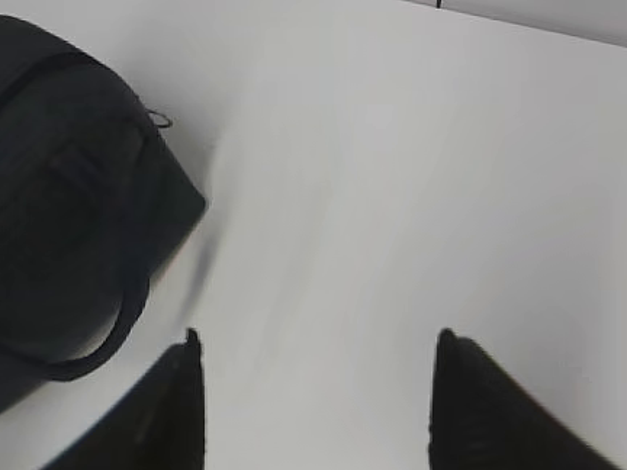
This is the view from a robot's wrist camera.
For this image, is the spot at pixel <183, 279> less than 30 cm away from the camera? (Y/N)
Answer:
N.
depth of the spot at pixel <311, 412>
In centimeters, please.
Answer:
I'd say 50.8 cm.
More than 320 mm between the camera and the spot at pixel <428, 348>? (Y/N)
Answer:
Y.
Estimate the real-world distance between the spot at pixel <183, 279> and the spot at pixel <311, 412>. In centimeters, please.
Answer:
Around 14.2 cm, point to point.
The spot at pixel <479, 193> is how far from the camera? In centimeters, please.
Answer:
Roughly 56.2 cm.
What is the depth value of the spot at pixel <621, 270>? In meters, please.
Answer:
It's 0.532 m away.
